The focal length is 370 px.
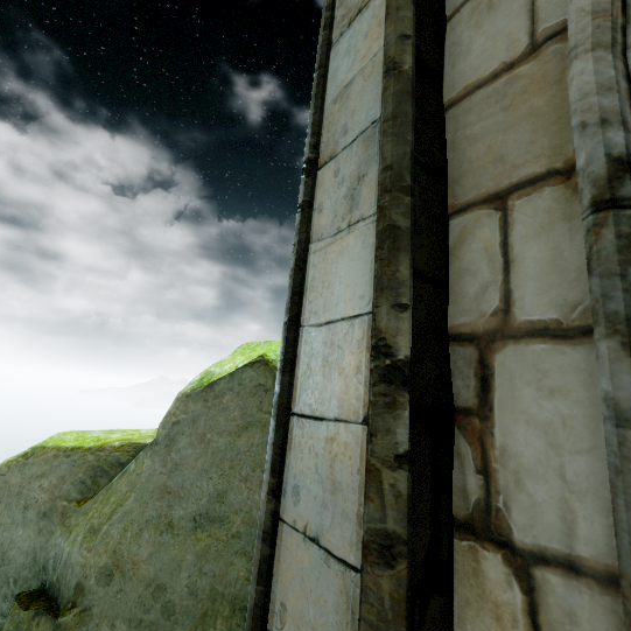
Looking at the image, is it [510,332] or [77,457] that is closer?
[510,332]

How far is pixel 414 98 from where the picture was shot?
110cm

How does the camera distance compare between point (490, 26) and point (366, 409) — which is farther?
point (490, 26)

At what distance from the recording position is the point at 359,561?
899 mm

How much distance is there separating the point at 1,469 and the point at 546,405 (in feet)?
15.1

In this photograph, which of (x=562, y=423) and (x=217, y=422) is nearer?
(x=562, y=423)

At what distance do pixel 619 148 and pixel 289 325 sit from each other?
0.98 meters

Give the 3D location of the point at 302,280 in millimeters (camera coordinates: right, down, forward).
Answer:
(-52, -132, 1381)

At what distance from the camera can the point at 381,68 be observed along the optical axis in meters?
1.24

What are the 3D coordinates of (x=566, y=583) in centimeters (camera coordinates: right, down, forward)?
(44, 47, 71)

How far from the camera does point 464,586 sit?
2.76 feet

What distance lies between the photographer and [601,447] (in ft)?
2.28

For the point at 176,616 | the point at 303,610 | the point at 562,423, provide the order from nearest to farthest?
the point at 562,423, the point at 303,610, the point at 176,616

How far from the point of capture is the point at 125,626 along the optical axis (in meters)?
2.43

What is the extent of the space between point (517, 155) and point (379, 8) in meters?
0.87

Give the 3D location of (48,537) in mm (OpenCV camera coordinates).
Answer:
(-2293, 1892, 3149)

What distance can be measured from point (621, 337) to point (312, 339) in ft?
2.65

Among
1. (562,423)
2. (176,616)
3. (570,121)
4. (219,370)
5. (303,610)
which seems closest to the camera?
(562,423)

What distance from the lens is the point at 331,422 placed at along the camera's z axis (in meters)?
1.09

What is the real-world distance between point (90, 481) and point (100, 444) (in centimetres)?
32

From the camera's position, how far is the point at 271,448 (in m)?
1.27

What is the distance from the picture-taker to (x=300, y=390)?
126 centimetres

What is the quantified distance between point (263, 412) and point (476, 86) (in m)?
2.43
